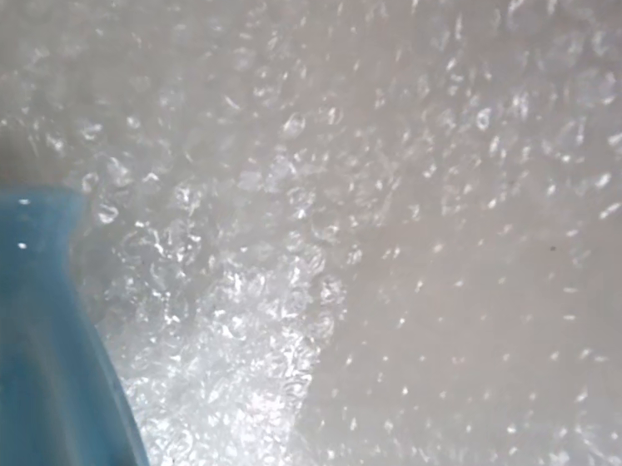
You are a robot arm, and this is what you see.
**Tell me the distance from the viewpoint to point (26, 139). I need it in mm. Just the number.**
125

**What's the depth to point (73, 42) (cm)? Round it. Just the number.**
13

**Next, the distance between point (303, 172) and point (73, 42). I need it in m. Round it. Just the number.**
0.07

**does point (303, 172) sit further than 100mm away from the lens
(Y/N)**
Y

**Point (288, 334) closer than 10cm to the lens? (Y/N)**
N

